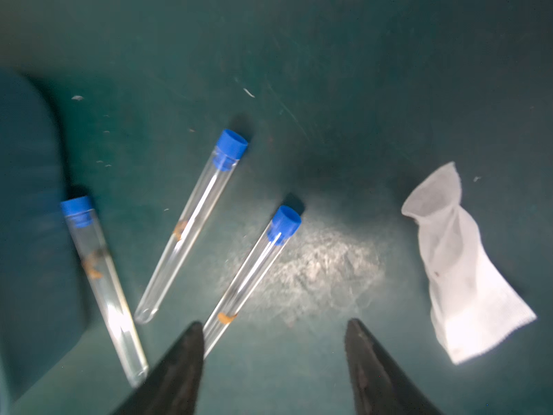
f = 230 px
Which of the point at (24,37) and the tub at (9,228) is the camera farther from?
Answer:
point at (24,37)
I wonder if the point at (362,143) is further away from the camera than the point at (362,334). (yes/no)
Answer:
yes
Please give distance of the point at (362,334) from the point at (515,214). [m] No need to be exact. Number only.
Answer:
0.11
